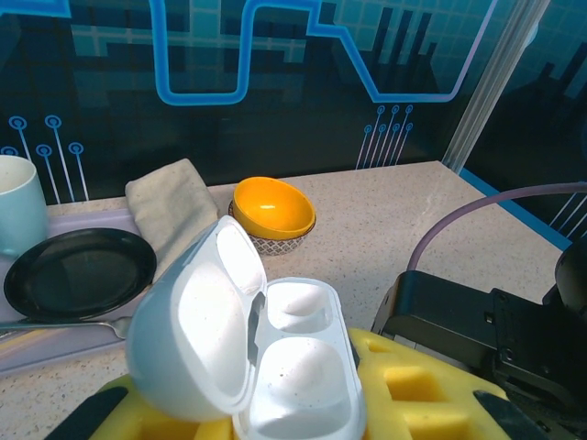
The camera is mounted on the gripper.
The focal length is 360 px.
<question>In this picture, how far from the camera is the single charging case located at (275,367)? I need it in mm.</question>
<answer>67 millimeters</answer>
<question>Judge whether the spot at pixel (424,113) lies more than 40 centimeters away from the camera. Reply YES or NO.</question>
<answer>YES</answer>
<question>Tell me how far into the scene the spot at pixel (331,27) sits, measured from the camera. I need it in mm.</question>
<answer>541 millimeters</answer>
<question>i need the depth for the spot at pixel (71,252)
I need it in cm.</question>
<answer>42.2 centimeters</answer>
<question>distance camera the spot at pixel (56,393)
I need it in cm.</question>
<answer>31.8 centimeters</answer>
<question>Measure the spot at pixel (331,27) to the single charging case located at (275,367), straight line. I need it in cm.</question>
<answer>57.7 centimeters</answer>
